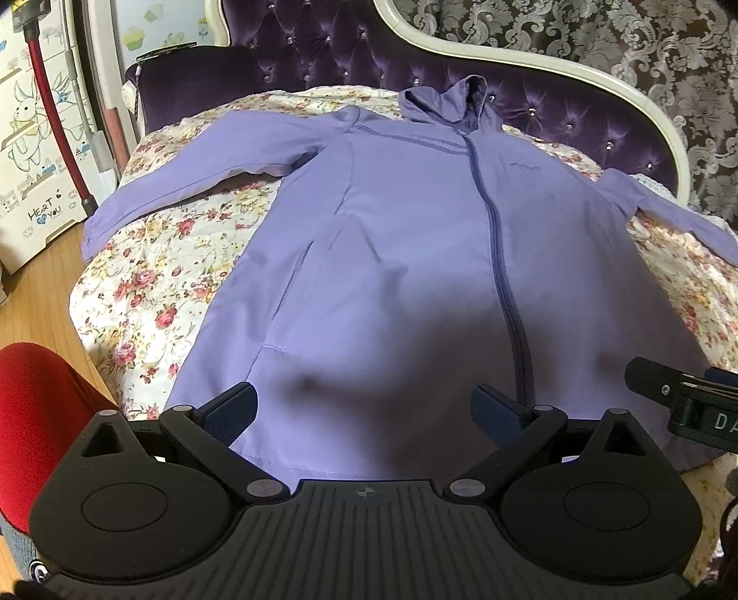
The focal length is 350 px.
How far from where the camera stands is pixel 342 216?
0.973ft

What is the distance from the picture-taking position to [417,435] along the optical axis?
6.79 inches

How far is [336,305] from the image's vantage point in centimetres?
22.2

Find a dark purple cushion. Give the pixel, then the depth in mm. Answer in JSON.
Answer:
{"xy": [194, 83], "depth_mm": 615}

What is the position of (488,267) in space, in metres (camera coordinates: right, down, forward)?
(0.100, -0.031, 0.269)

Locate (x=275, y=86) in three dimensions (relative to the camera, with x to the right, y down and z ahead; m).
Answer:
(-0.247, -0.597, 0.774)

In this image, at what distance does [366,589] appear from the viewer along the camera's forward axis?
36mm

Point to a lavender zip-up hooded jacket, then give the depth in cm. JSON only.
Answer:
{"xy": [415, 259], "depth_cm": 26.6}

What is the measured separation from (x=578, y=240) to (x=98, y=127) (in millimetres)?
1382

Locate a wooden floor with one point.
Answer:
[42,296]

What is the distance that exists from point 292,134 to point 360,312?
0.273 meters

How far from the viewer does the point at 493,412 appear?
115 mm

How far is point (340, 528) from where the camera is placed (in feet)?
0.161

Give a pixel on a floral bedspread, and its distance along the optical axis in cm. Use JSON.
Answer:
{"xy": [152, 277], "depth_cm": 29.6}

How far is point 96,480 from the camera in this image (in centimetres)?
4.8

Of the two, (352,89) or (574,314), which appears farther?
(352,89)

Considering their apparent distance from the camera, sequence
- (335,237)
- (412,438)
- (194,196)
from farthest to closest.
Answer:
(194,196), (335,237), (412,438)

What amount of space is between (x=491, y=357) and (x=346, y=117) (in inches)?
15.18

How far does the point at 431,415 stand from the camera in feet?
0.590

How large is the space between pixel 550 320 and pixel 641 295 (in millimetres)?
138

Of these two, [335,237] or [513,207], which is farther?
[513,207]
